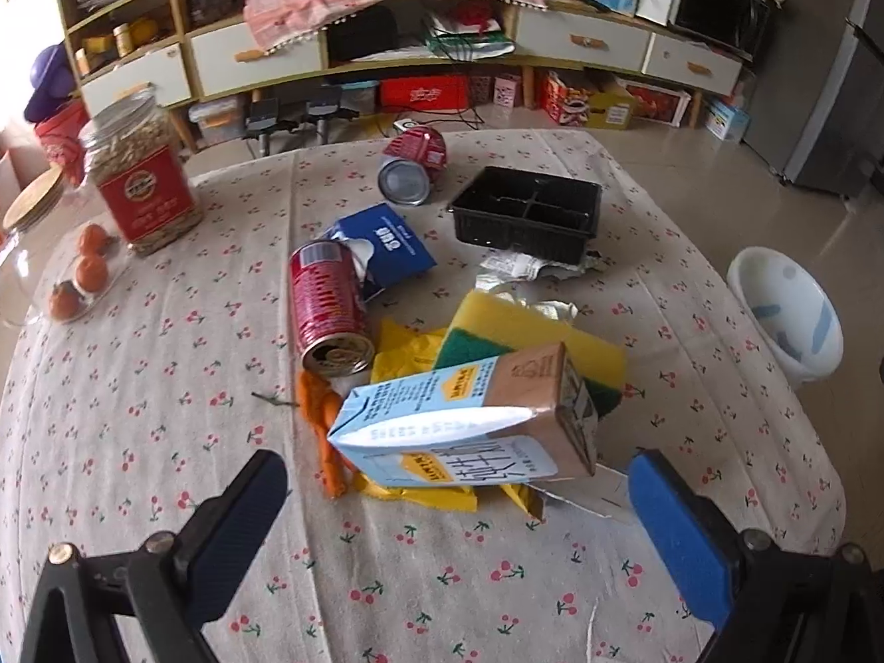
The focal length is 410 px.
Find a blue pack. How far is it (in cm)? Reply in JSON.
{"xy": [393, 252], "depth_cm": 31.5}
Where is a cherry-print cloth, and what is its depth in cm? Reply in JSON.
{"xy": [497, 640], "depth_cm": 18.0}
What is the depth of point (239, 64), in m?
0.82
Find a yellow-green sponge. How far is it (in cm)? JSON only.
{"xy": [486, 327], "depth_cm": 17.7}
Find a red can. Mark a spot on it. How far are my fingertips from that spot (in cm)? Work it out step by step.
Where the fingertips would meet: pixel (455, 445), depth ≈ 13.1 cm
Red can: pixel (334, 345), depth ≈ 24.6 cm
Ahead = object depth − fingertip depth = 24.6 − 13.1 = 11.5 cm
Right of the fingertips ≈ -7.5 cm
Down from the fingertips ≈ -3.1 cm
Distance = √(ahead² + right² + down²) = √(11.5² + (-7.5)² + (-3.1)²) = 14.1 cm
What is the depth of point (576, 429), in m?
0.15
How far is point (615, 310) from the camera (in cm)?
31.8
